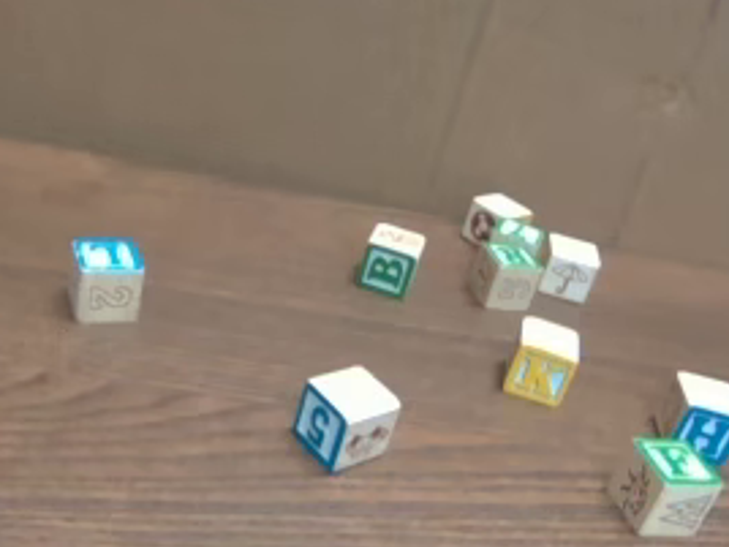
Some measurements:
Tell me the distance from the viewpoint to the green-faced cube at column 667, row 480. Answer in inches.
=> About 14.6 inches.
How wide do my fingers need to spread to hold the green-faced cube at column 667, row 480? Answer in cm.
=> Somewhere near 3.9 centimetres.
